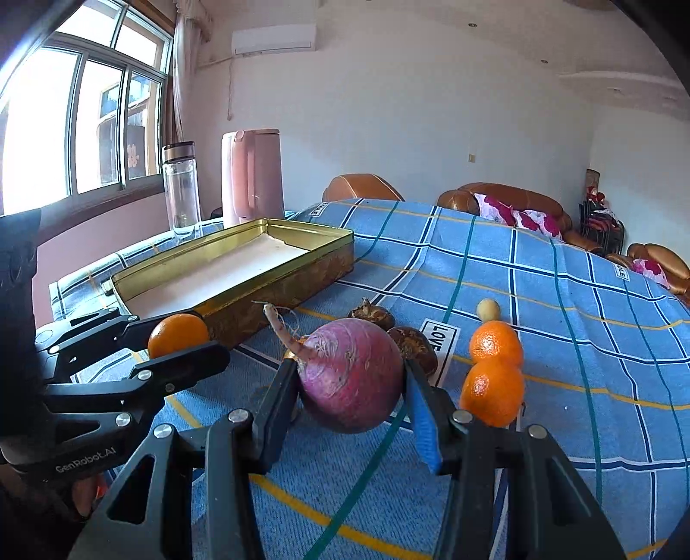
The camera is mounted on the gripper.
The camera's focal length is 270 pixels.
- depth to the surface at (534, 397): 15.6 centimeters
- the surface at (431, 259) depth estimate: 38.7 centimeters
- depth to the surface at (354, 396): 9.2 centimeters
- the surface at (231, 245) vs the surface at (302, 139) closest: the surface at (231, 245)
